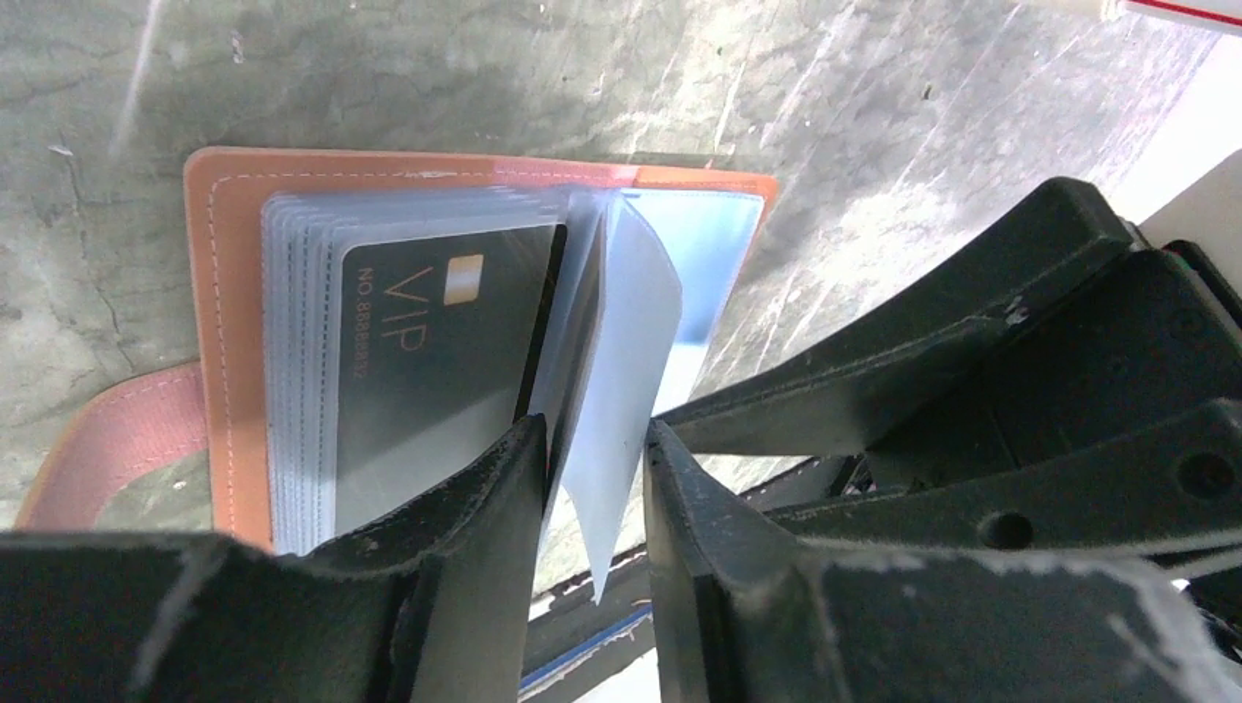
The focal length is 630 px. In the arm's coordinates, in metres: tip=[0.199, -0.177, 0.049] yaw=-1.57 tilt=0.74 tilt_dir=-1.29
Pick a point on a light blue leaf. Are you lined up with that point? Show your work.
Light blue leaf: pixel (627, 353)
Spot straight below the gripper: (544, 385)
Gap right in the image ≈ 0.016 m
Gap up in the image ≈ 0.010 m
Image right, in the arm's axes = (cos(yaw), sin(yaw)) = (cos(-1.57), sin(-1.57)) = (0.001, -1.000)
Image up, in the arm's axes = (-sin(yaw), cos(yaw)) = (1.000, 0.001)
Move = gap right × image right + gap up × image up = 0.016 × (0.001, -1.000) + 0.010 × (1.000, 0.001) = (0.010, -0.016) m
New position = tip + move = (0.199, -0.177) + (0.010, -0.016) = (0.209, -0.193) m
Length of the move = √(0.010² + (-0.016)²) = 0.019 m
Lined up (within 0.02 m)? 0.019 < 0.02, so yes
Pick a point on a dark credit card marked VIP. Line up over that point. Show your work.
Dark credit card marked VIP: pixel (441, 344)
Spot straight below the gripper: (544, 385)
Gap right in the image ≈ -0.022 m
Gap up in the image ≈ 0.023 m
Image right, in the arm's axes = (cos(yaw), sin(yaw)) = (cos(-1.57), sin(-1.57)) = (0.001, -1.000)
Image up, in the arm's axes = (-sin(yaw), cos(yaw)) = (1.000, 0.001)
Move = gap right × image right + gap up × image up = -0.022 × (0.001, -1.000) + 0.023 × (1.000, 0.001) = (0.023, 0.022) m
New position = tip + move = (0.199, -0.177) + (0.023, 0.022) = (0.222, -0.155) m
Length of the move = √(0.023² + 0.022²) = 0.032 m
Lined up before the move (within 0.02 m)? 0.032 ≥ 0.02, so no
